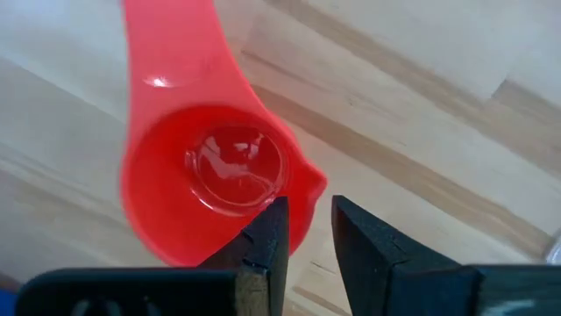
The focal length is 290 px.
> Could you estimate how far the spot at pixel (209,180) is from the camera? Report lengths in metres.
0.149 metres
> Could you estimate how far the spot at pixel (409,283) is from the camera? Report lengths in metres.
0.053 metres
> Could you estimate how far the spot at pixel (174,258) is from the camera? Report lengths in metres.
0.121 metres
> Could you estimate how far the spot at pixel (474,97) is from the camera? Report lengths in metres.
0.138 metres
